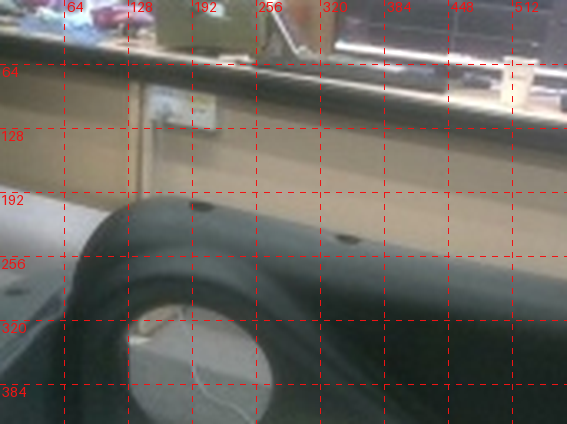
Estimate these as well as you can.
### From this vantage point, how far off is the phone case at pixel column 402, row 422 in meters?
0.08 m.

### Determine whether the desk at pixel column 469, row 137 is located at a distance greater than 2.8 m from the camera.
No.

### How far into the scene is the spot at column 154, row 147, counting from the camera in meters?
1.74 m.

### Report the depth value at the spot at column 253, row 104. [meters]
1.63 m.

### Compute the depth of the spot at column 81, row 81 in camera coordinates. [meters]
1.75 m.

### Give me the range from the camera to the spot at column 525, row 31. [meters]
1.73 m.

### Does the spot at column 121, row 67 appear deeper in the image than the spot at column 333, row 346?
Yes.

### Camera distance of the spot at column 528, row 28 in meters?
1.72 m.

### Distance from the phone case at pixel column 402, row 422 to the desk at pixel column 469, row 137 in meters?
1.37 m.

